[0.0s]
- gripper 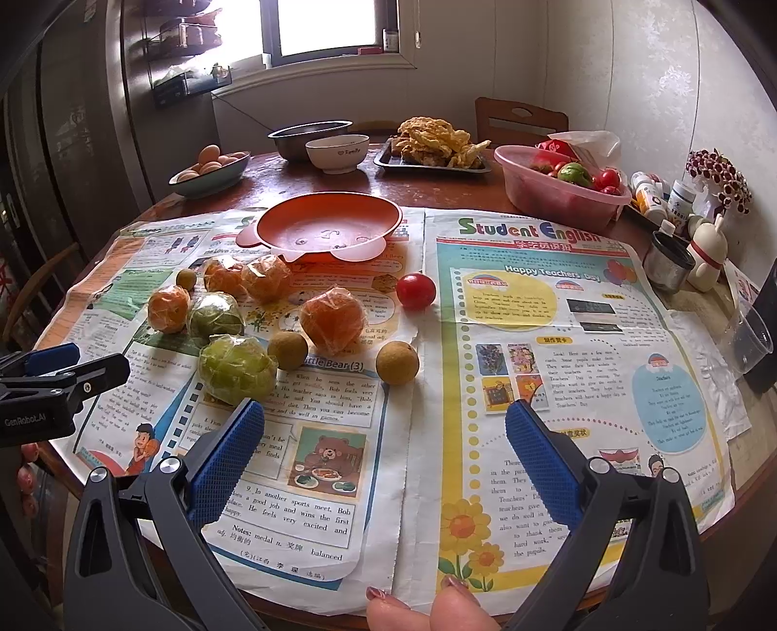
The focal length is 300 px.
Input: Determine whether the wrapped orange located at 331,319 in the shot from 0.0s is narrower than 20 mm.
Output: no
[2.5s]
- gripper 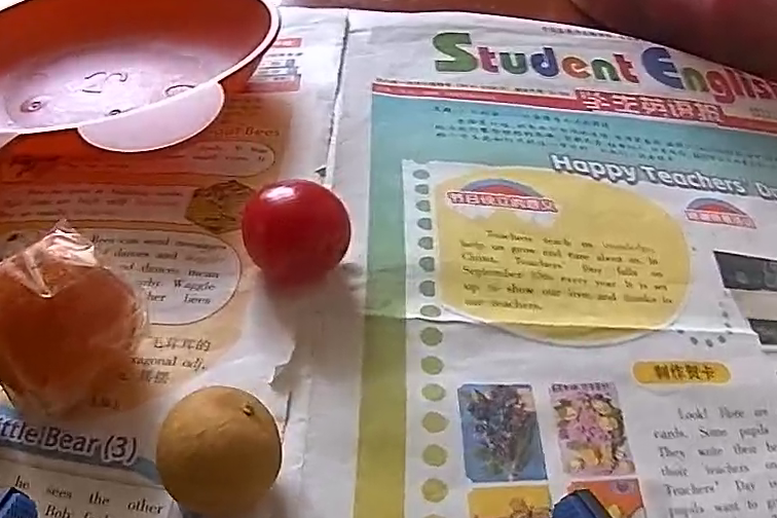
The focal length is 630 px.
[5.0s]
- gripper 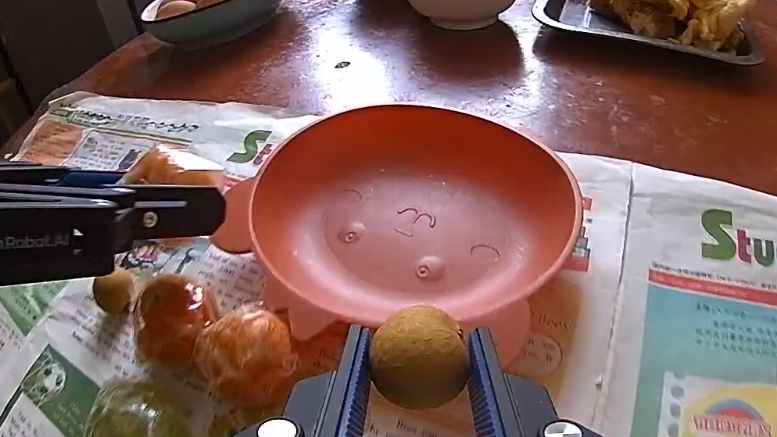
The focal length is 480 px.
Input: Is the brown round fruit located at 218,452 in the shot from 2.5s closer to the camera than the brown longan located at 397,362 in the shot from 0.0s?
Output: yes
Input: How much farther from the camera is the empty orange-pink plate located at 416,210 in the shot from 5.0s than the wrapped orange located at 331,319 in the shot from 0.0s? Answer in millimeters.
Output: 58 mm
